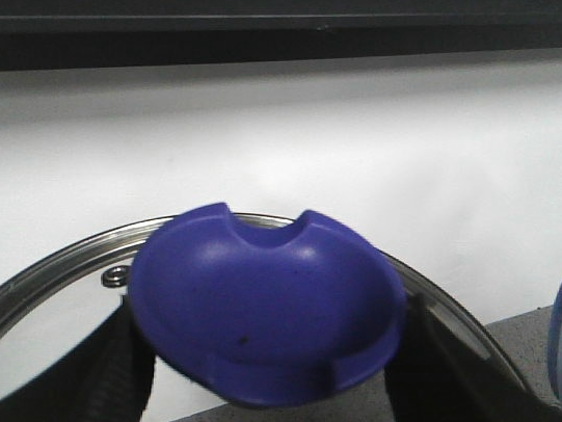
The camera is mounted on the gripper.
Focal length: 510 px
| the surface at (314, 41) camera depth | 251 mm. |
| the surface at (188, 130) camera depth | 312 mm. |
| the surface at (413, 249) camera depth | 450 mm. |
| the surface at (451, 28) camera depth | 279 mm. |
| the surface at (534, 192) camera depth | 483 mm. |
| the surface at (476, 10) camera depth | 284 mm. |
| distance the surface at (311, 127) to the surface at (451, 28) | 109 mm. |
